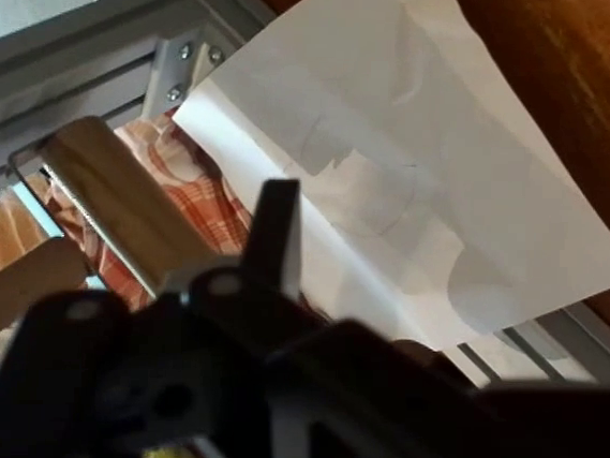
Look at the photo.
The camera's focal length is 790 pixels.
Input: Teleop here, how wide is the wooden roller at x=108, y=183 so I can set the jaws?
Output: Approximately 39 mm
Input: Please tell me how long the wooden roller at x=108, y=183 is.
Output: Approximately 100 mm
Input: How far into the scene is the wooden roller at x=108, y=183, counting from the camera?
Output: Approximately 411 mm
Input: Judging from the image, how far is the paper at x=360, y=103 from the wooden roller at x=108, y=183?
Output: Approximately 144 mm
